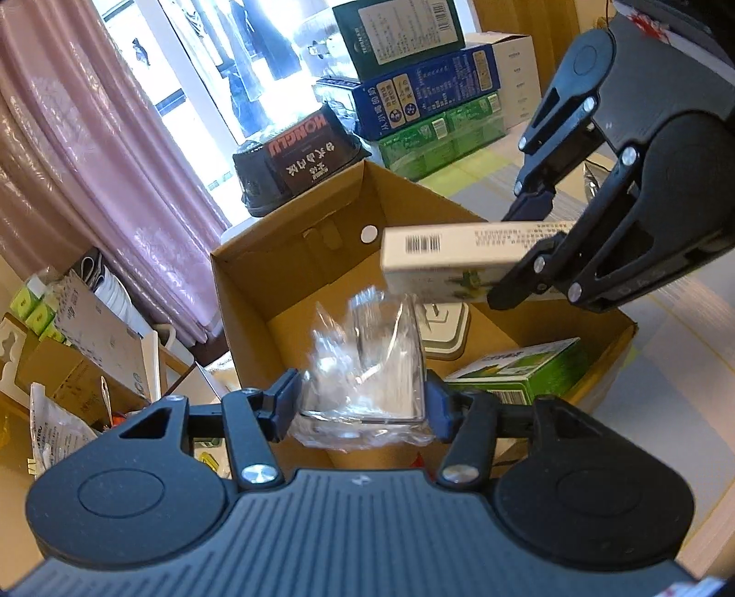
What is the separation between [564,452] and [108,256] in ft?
4.988

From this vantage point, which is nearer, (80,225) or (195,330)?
(80,225)

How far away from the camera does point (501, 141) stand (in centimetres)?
54.1

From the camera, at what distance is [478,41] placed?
0.454 m

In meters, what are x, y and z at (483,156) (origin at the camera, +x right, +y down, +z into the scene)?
(0.199, -0.239, 0.525)

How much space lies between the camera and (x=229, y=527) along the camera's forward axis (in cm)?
4.4

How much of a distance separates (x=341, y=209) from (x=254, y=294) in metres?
0.142

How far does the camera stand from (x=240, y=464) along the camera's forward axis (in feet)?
0.206

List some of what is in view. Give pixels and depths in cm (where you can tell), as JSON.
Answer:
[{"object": "open cardboard box", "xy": [285, 229], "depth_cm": 36.3}, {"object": "checked tablecloth", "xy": [689, 345]}, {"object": "green box", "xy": [519, 367]}]

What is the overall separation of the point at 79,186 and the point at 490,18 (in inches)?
57.88

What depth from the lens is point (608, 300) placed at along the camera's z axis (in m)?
0.103

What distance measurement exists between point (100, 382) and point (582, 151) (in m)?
1.042

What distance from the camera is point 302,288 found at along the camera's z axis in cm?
41.9

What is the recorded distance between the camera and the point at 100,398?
70.8 centimetres

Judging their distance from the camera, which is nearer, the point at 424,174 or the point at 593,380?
the point at 593,380

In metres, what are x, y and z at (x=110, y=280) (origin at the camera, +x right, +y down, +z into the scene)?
(-0.962, -0.063, 1.043)

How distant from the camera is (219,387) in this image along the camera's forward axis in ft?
2.087

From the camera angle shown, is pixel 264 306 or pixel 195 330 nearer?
pixel 264 306
